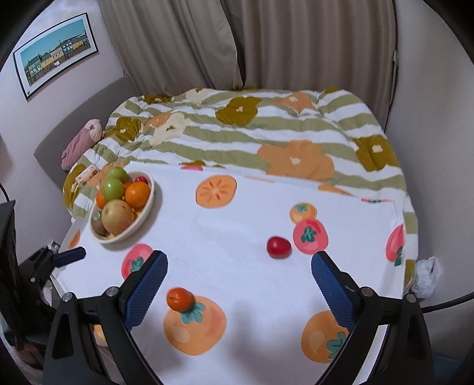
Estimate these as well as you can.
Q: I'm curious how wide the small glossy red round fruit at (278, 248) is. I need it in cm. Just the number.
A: 3.5
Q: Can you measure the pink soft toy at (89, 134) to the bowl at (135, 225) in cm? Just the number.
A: 102.1
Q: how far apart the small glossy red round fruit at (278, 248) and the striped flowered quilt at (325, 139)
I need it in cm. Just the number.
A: 56.1
